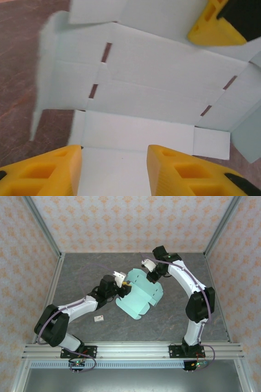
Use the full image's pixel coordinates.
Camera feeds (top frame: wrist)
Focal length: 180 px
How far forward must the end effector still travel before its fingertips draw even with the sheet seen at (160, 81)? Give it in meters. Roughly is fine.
Approx. 0.10 m
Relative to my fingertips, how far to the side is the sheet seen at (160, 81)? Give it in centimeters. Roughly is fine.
Right 5 cm
